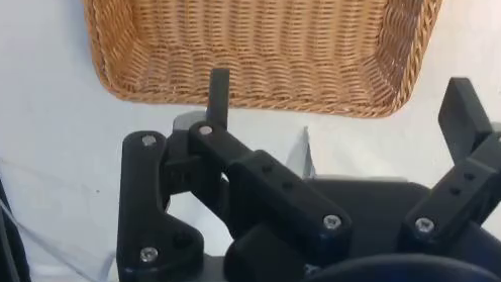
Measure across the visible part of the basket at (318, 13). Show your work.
True size ~ 30.0 cm
Edges: (87, 20), (434, 20)
Apparent size = 434 - 87 = 347 px
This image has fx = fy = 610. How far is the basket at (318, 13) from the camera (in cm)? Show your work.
Distance = focal length * true size / apparent size = 610 * 30.0 / 347 = 52.7 cm
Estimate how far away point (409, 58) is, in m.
0.565
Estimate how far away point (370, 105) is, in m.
0.606
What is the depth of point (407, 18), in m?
0.558
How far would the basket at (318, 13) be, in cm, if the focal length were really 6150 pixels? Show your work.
Distance = focal length * true size / apparent size = 6150 * 30.0 / 347 = 531.7 cm
